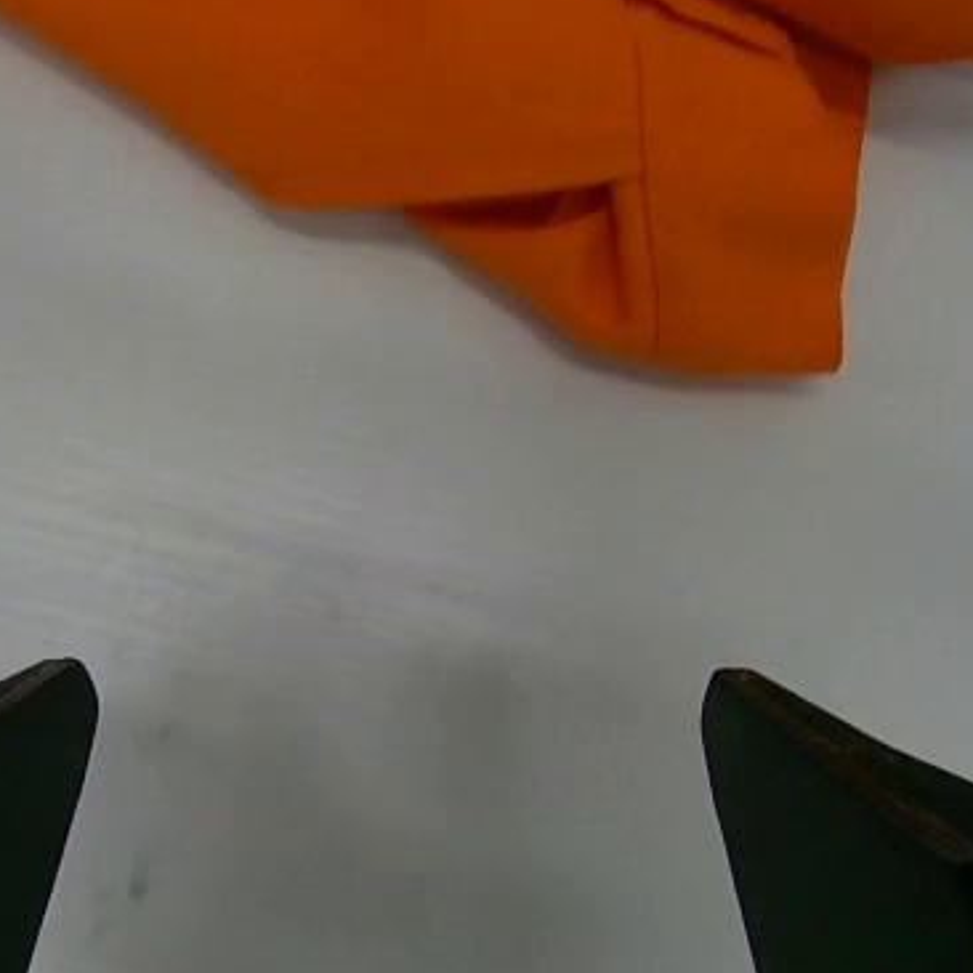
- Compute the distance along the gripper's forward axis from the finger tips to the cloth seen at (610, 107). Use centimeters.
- 14.2 centimeters
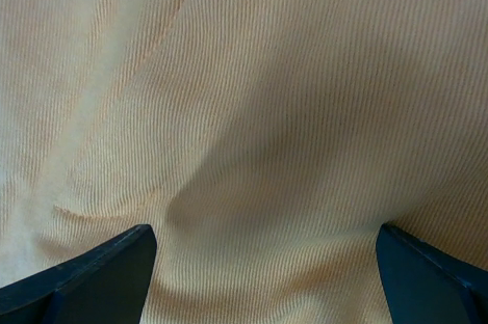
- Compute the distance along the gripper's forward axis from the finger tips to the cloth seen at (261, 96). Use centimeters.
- 3.1 centimeters
